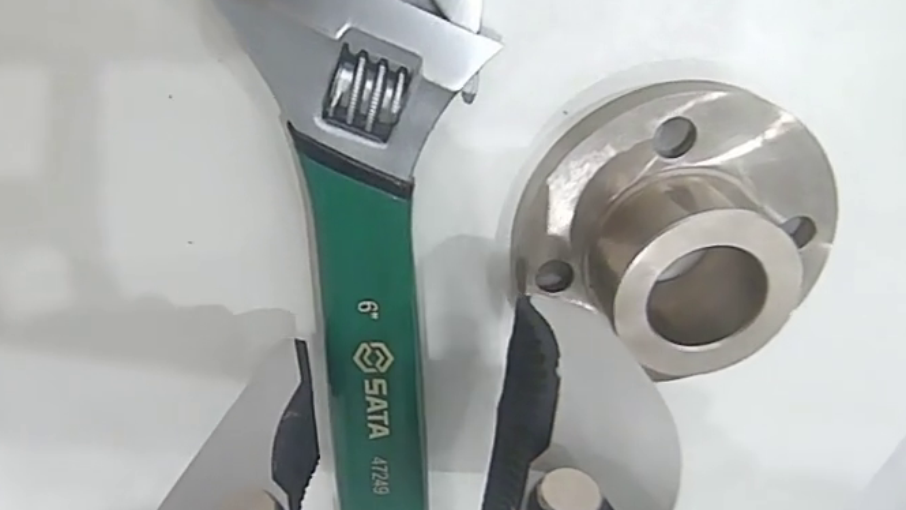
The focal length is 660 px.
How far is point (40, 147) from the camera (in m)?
0.11
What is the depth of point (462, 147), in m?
0.11
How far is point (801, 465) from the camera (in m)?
0.15
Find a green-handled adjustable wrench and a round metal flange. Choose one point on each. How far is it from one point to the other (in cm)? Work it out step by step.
Green-handled adjustable wrench: at (364, 63), depth: about 9.6 cm
Round metal flange: at (685, 207), depth: about 9.7 cm
Offset across the image: about 5.3 cm
Depth offset = 9.7 - 9.6 = 0.1 cm
Distance = sqrt(offset across the image^2 + depth offset^2) = sqrt(5.3^2 + 0.1^2) = 5.3 cm
